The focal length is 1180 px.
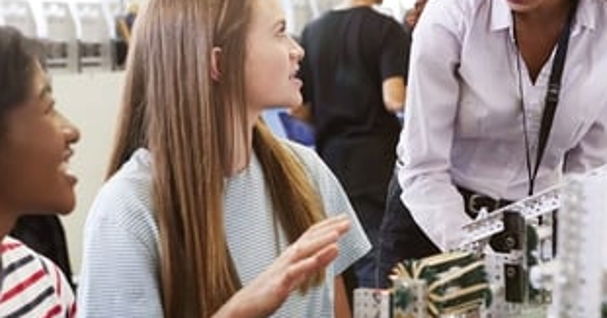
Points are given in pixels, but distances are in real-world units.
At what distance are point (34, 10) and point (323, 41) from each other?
3.05 ft

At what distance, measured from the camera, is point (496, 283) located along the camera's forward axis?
1.42 meters

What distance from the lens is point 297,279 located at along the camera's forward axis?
134 cm

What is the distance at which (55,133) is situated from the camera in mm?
1307

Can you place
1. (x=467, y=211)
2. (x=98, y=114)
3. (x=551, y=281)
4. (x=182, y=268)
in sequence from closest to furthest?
1. (x=551, y=281)
2. (x=182, y=268)
3. (x=467, y=211)
4. (x=98, y=114)

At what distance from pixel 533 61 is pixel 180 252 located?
0.82 m

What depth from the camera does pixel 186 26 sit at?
1638mm

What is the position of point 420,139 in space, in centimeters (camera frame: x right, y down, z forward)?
(21, -3, 206)

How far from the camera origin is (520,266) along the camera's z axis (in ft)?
4.61

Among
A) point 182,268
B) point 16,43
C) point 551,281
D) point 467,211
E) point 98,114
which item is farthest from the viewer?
point 98,114

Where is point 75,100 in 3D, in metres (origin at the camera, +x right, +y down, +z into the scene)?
(-0.73, -0.19, 3.79)

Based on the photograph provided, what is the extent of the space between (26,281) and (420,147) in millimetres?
854

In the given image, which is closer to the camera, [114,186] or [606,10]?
[114,186]

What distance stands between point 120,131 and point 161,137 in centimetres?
10

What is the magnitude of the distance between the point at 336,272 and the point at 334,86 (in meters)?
1.95

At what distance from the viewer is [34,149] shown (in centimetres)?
128

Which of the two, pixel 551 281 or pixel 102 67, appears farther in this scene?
pixel 102 67

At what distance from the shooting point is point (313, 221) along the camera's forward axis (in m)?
1.78

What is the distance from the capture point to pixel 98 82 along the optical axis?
3.88 m

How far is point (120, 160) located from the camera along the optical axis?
5.60ft

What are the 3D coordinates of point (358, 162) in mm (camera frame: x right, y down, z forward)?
(175, 12, 3764)

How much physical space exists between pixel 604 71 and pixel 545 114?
127mm

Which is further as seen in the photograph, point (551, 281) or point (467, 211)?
point (467, 211)
